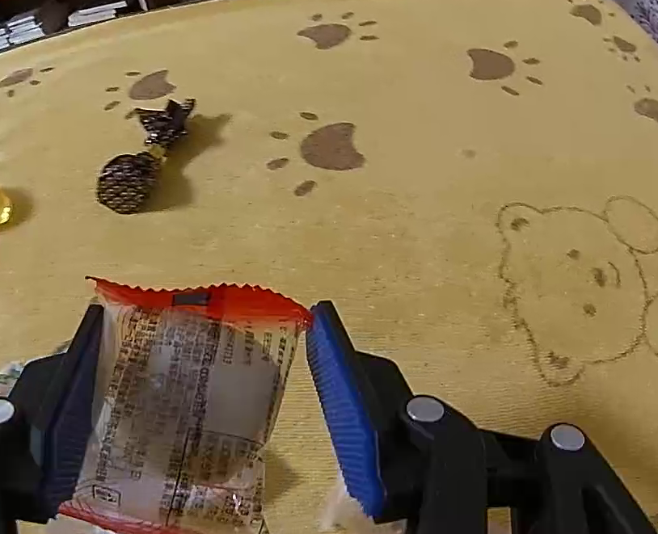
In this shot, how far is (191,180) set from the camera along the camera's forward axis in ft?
0.92

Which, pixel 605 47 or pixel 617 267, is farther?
pixel 605 47

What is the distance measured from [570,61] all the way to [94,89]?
0.38m

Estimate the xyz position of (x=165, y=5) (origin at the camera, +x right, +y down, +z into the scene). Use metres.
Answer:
(-0.535, -0.895, 1.464)

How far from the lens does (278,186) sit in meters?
0.27

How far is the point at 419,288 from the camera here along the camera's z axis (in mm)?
225

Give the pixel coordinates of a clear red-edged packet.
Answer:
(191, 407)

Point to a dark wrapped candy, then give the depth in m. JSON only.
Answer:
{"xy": [126, 181], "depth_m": 0.254}

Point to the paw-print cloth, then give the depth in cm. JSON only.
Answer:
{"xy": [457, 108], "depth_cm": 29.6}

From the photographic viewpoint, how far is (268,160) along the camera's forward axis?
0.931ft

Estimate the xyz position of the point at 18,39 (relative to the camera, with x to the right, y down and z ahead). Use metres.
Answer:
(-1.123, -0.827, 1.430)

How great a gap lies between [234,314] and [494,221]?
168mm

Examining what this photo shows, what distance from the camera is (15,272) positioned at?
247 millimetres

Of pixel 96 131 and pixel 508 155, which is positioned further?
pixel 96 131

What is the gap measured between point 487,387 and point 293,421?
3.11 inches

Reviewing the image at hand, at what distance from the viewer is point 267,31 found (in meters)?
0.38

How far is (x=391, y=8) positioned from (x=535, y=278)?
27.8 centimetres

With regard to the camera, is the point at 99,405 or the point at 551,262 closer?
the point at 99,405

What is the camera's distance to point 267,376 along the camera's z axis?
109 mm

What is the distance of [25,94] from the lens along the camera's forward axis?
365mm
